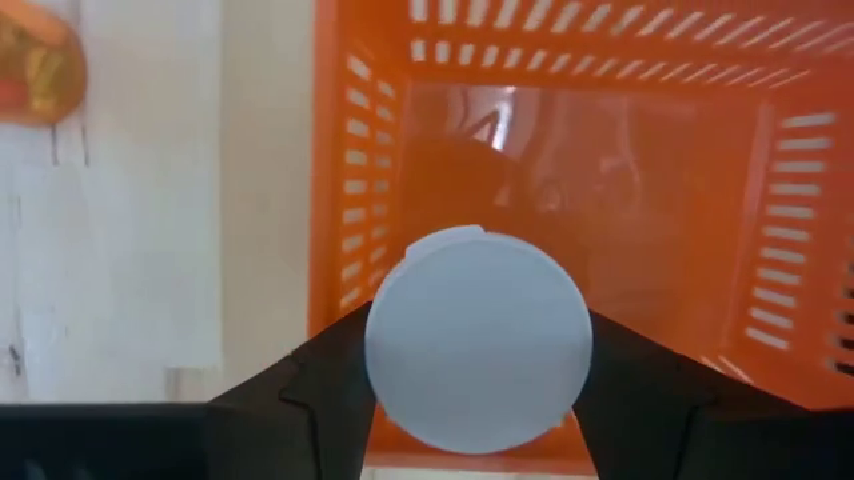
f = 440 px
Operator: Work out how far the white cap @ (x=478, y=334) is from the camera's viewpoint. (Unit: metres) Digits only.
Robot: 0.084
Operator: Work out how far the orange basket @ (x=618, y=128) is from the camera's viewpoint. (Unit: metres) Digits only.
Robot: 0.142
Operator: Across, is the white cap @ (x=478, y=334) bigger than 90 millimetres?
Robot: No
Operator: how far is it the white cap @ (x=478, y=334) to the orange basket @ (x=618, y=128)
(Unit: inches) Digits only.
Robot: 3.8
